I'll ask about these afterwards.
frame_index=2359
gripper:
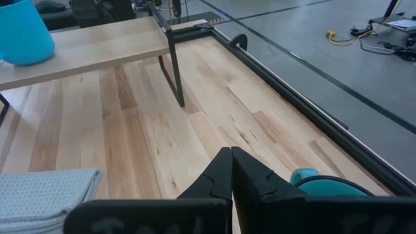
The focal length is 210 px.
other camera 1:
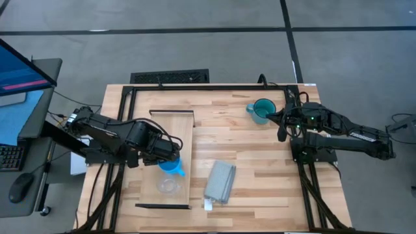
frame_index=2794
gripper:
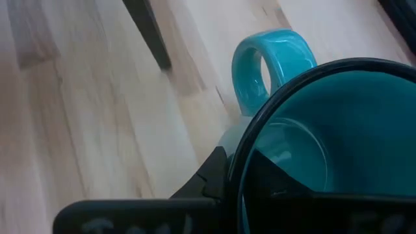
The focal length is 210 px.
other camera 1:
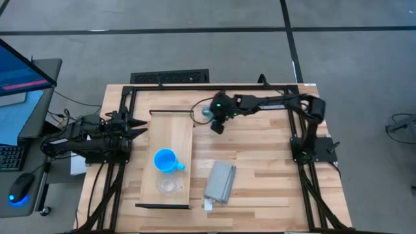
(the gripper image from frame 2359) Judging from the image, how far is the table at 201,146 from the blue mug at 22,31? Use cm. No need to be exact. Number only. 35
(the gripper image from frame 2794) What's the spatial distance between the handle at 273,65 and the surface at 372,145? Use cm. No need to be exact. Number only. 7
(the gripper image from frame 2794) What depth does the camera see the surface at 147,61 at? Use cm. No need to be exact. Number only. 20
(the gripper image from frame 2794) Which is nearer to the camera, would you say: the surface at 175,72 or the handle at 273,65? handle at 273,65
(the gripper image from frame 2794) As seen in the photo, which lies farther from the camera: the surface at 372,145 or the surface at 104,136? surface at 104,136
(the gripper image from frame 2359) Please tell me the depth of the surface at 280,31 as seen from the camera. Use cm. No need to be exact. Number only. 285
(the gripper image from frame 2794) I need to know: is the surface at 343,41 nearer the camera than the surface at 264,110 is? no
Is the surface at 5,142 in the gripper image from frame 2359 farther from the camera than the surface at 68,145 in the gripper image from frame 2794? yes
